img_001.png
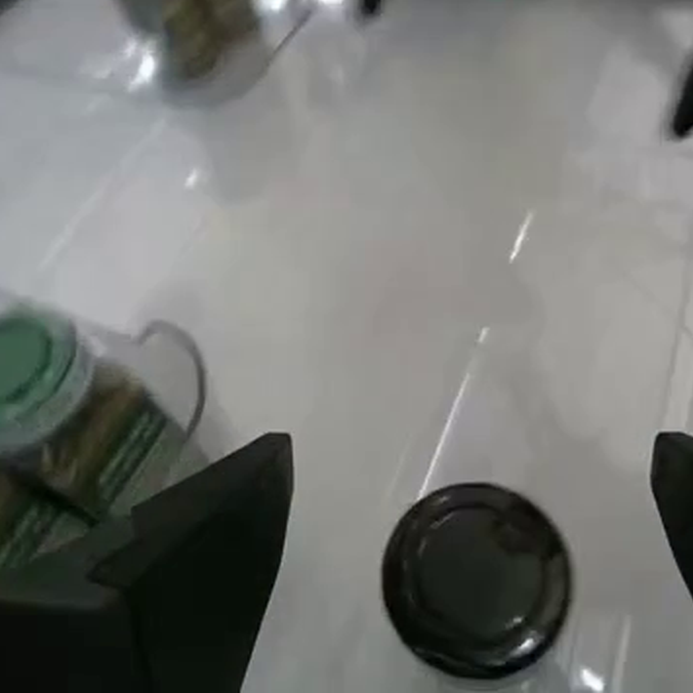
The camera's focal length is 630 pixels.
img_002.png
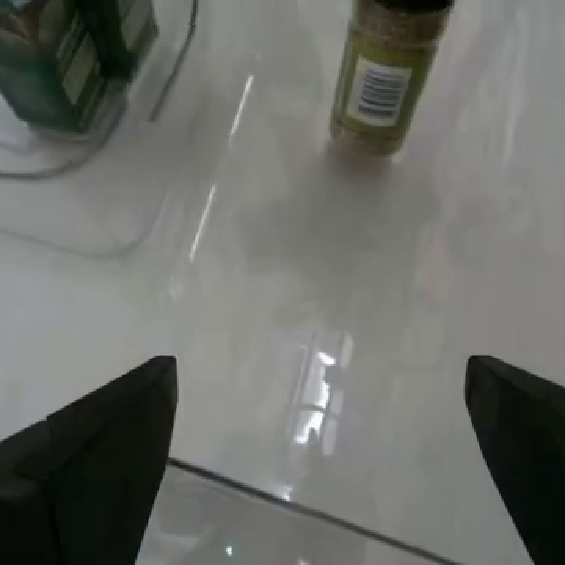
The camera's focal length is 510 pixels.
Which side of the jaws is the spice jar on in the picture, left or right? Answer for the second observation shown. right
